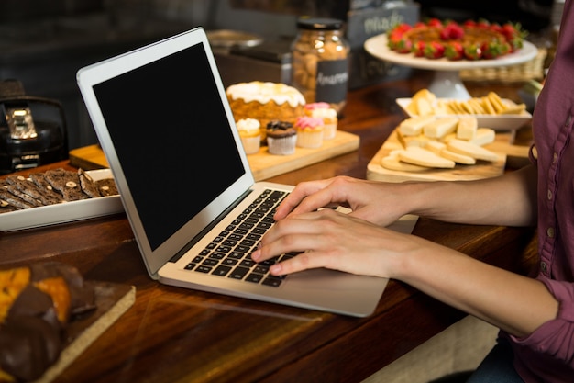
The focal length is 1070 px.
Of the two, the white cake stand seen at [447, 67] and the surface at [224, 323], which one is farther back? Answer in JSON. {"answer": "white cake stand seen at [447, 67]"}
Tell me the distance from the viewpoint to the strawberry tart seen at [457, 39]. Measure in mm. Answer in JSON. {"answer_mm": 1983}
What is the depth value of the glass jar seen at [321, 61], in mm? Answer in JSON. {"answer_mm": 1772}
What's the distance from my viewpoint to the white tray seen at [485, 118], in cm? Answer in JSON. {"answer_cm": 170.6}
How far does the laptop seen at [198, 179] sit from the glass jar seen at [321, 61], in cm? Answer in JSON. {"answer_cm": 52.5}
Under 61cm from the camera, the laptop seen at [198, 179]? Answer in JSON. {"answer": false}
